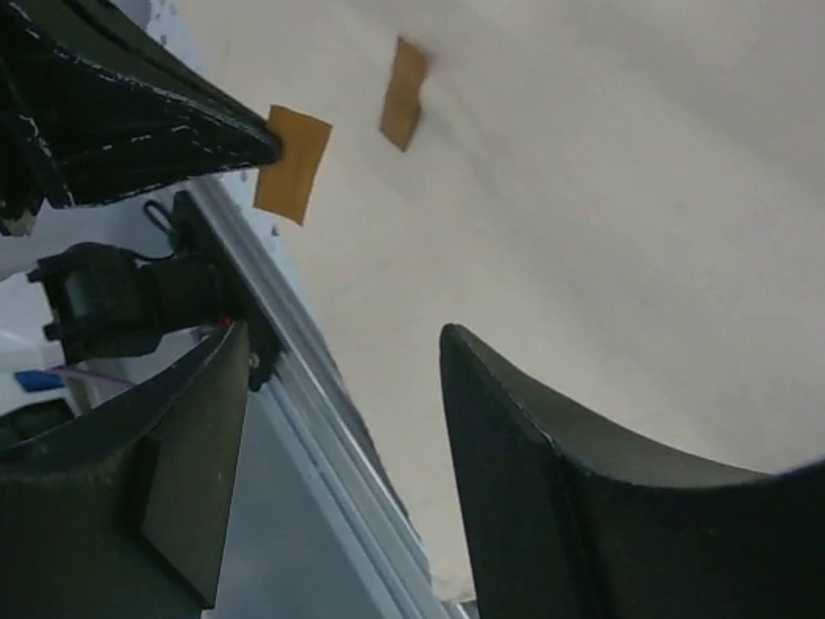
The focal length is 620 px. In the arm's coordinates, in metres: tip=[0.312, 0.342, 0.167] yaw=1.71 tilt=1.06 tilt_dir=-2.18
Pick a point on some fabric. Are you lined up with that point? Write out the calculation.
Fabric: pixel (611, 197)
Going straight down, the gripper lands at: (652, 252)
Error right in the picture ≈ -0.019 m
Error up in the picture ≈ 0.019 m
Picture right, in the arm's axes = (cos(yaw), sin(yaw)) = (cos(1.71), sin(1.71)) = (-0.139, 0.990)
Picture up, in the arm's axes = (-sin(yaw), cos(yaw)) = (-0.990, -0.139)
Move = error right × picture right + error up × picture up = -0.019 × (-0.139, 0.990) + 0.019 × (-0.990, -0.139) = (-0.016, -0.021) m
Goal = tip + move = (0.312, 0.342) + (-0.016, -0.021) = (0.296, 0.321) m
Distance to move = √((-0.016)² + (-0.021)²) = 0.026 m
Lined up (within 0.02 m)? 0.026 ≥ 0.02, so no
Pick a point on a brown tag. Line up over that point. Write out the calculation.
Brown tag: pixel (285, 181)
Going straight down, the gripper lands at: (652, 252)
Error right in the picture ≈ -0.105 m
Error up in the picture ≈ 0.024 m
Picture right, in the arm's axes = (cos(yaw), sin(yaw)) = (cos(1.71), sin(1.71)) = (-0.139, 0.990)
Picture up, in the arm's axes = (-sin(yaw), cos(yaw)) = (-0.990, -0.139)
Move = error right × picture right + error up × picture up = -0.105 × (-0.139, 0.990) + 0.024 × (-0.990, -0.139) = (-0.009, -0.107) m
Goal = tip + move = (0.312, 0.342) + (-0.009, -0.107) = (0.303, 0.235) m
Distance to move = √((-0.009)² + (-0.107)²) = 0.107 m
Lined up already (within 0.02 m)? 0.107 ≥ 0.02, so no
